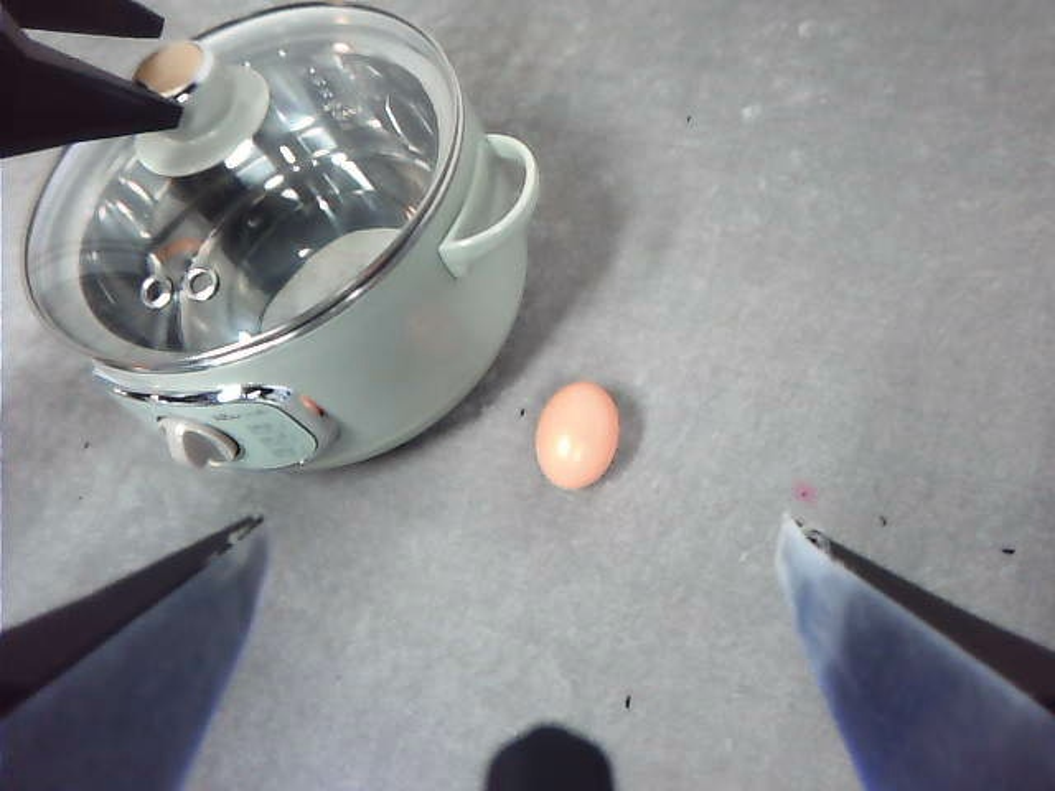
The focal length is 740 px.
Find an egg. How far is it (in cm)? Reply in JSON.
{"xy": [576, 434], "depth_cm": 37.5}
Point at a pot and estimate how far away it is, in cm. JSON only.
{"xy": [386, 356], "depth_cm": 35.4}
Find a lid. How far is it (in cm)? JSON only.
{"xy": [248, 180], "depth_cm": 45.3}
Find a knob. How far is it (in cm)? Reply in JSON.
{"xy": [198, 102], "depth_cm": 33.2}
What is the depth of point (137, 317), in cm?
40.0
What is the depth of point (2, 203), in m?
0.641
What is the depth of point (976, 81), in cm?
45.5
